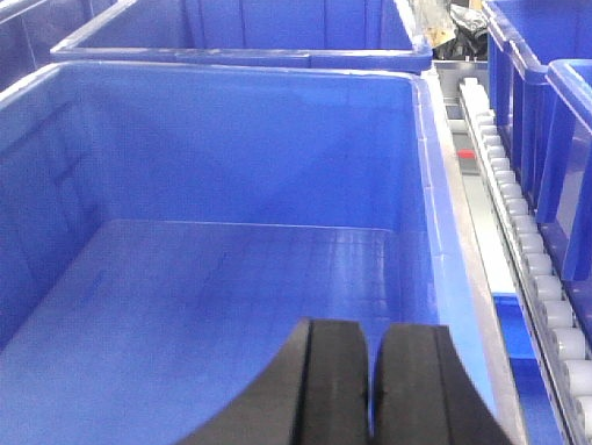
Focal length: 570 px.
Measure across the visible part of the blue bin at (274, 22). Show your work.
Actual size: about 34.5 cm
Endpoints: (101, 16), (414, 27)
Apparent size = sqrt((414 - 101)^2 + (27 - 16)^2) = 313 px
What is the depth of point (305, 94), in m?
0.509
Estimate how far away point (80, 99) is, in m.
0.506
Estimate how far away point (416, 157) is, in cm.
39.0
